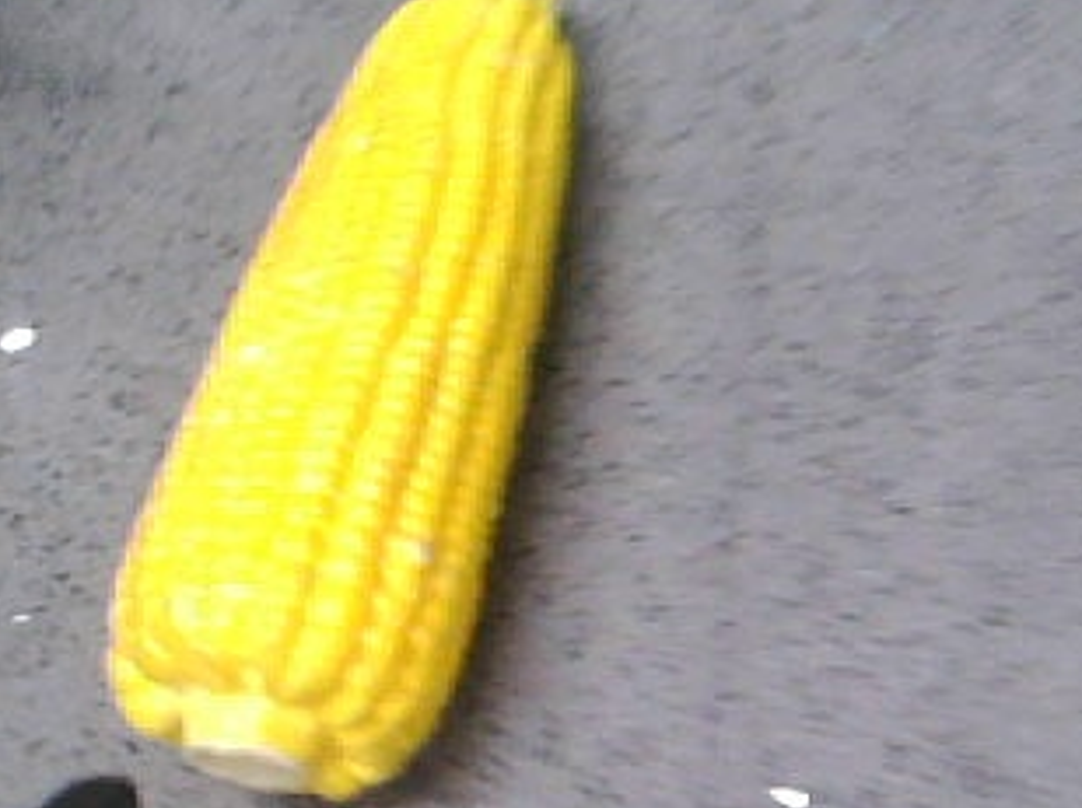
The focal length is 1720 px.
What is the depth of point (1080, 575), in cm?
29.6
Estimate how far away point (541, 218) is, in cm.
30.1
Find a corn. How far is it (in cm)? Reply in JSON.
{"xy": [302, 571], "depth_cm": 23.9}
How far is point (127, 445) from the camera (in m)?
0.306
